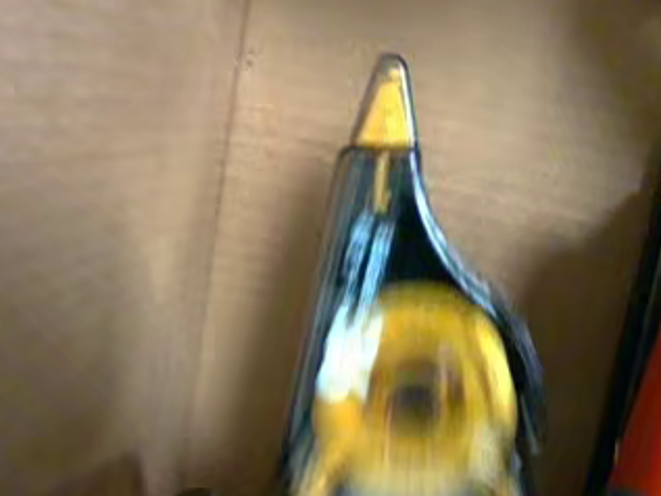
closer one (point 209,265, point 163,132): point 163,132
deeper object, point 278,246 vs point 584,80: point 278,246
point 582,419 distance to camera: 0.136 m
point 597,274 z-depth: 0.129 m
